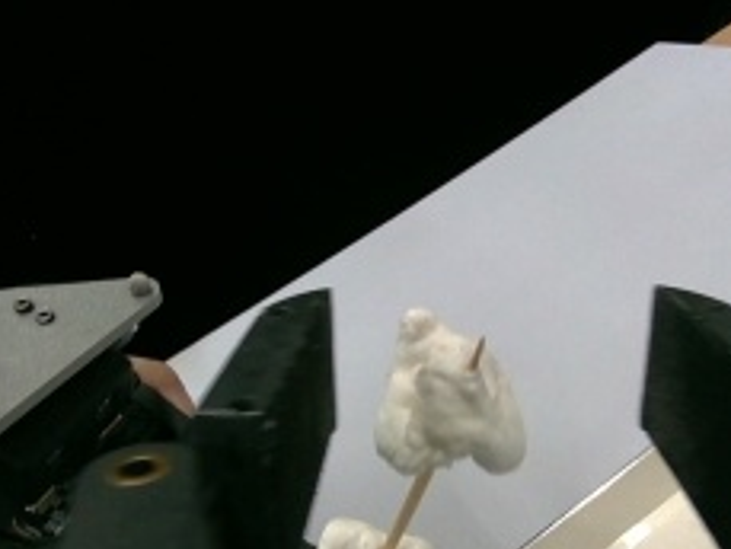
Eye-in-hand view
Find the depth of the spot at (582,263). Report lengths in cm. Leave out the unit.
36.6
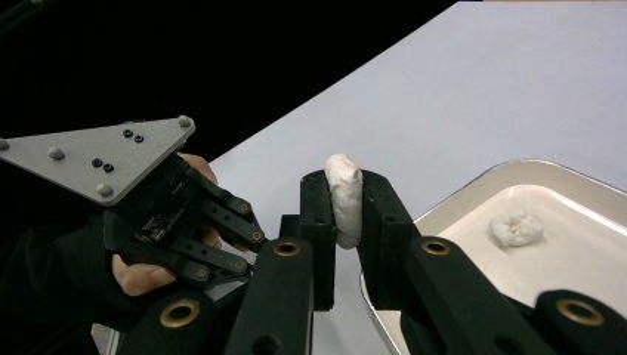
Find the depth of the spot at (280,256). Report lengths in cm. Leave out the unit.
6.8
